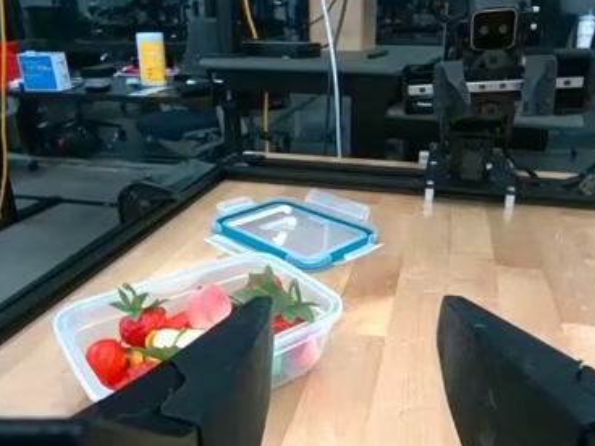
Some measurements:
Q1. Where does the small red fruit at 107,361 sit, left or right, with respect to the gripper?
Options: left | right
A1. left

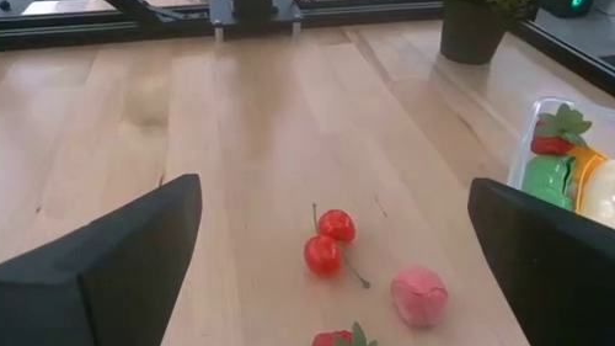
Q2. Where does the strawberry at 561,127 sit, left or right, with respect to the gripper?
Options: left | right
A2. right

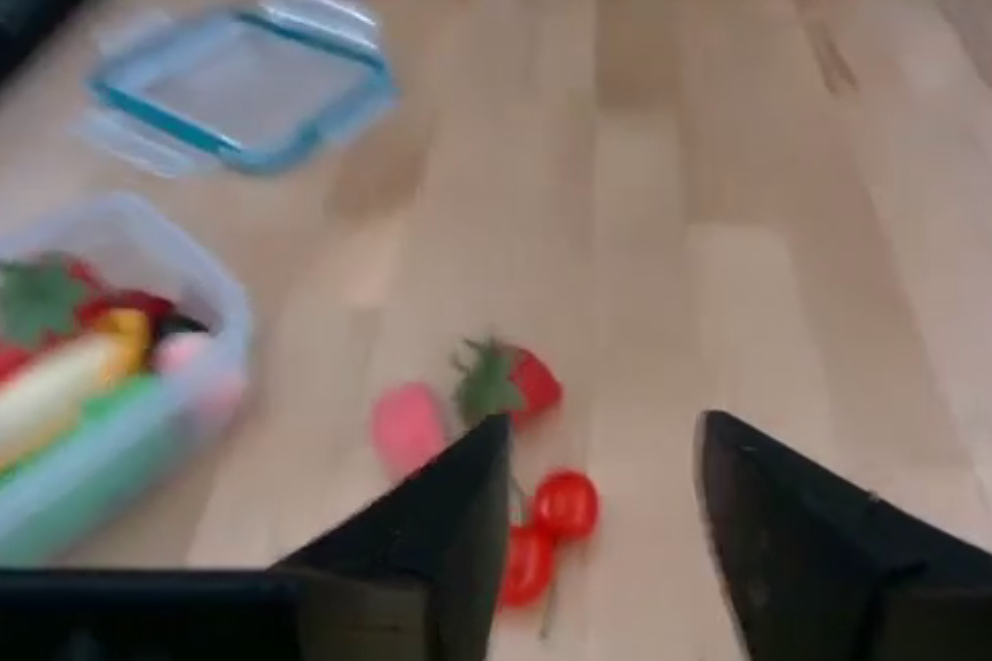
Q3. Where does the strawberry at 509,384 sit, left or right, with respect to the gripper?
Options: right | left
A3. left

